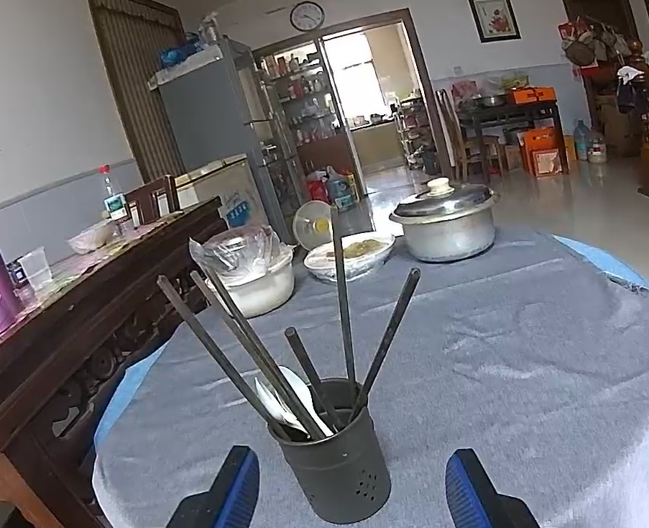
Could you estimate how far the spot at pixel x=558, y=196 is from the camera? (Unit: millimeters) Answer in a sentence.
Seen from the camera, the spot at pixel x=558, y=196 lies at a depth of 3132 mm.
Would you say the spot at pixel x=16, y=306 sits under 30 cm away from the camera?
no
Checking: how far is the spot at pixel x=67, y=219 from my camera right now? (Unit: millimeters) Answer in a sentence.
The estimated depth of the spot at pixel x=67, y=219 from the camera is 1952 mm.
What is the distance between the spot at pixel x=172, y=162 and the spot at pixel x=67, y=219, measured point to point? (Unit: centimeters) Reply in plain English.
Straight-line distance, the spot at pixel x=172, y=162 to the spot at pixel x=67, y=219: 136.1 cm.
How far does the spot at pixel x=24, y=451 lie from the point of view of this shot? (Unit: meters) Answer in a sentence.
The spot at pixel x=24, y=451 sits 0.465 m from the camera.
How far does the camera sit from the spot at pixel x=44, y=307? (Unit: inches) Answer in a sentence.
The spot at pixel x=44, y=307 sits 22.9 in from the camera.
